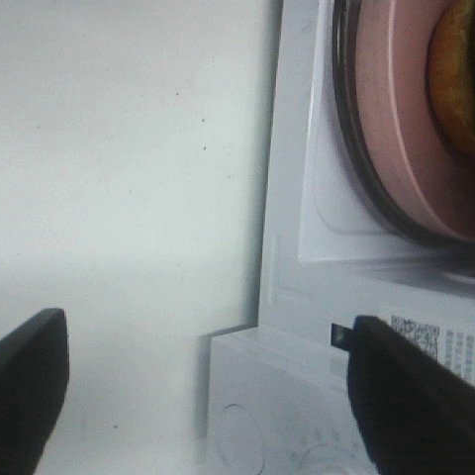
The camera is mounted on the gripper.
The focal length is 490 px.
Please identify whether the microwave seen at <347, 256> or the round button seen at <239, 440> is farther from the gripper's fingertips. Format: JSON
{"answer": "microwave"}
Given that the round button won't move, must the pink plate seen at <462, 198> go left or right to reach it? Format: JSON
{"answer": "left"}
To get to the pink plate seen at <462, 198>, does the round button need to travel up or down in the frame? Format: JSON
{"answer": "up"}
